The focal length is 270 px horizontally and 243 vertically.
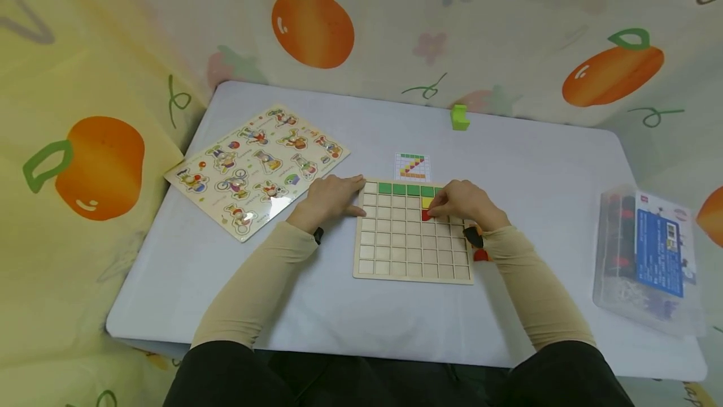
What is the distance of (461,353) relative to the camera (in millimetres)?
442

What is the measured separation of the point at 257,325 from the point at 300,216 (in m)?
0.169

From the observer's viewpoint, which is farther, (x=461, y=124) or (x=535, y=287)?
(x=461, y=124)

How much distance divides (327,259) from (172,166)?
36.5 cm

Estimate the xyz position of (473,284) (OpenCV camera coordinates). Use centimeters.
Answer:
(19.3, 16.6, 50.4)

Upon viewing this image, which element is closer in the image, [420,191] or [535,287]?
[535,287]

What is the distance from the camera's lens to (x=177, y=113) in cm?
55.7

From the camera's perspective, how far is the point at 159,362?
477 mm

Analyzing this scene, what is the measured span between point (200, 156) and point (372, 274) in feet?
1.418

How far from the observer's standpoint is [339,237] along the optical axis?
1.673 ft

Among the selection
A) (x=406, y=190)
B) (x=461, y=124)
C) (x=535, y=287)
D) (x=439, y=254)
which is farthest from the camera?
(x=461, y=124)

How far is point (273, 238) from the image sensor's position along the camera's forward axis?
0.383 m

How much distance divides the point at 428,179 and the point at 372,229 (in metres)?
0.181

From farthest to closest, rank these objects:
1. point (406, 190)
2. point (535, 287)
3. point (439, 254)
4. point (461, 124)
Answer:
1. point (461, 124)
2. point (406, 190)
3. point (439, 254)
4. point (535, 287)

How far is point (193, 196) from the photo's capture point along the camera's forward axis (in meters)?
0.516

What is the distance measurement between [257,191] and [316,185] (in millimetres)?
138

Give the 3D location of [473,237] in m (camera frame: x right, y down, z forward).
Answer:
(0.191, 0.068, 0.496)

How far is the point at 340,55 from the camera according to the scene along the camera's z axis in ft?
1.848

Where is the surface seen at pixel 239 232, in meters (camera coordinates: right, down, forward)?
(-0.233, 0.058, 0.493)

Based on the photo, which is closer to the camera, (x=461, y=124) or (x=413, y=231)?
(x=413, y=231)

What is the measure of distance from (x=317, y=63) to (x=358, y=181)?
11.86 inches

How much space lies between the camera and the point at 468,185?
1.580ft

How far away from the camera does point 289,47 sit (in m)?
0.559
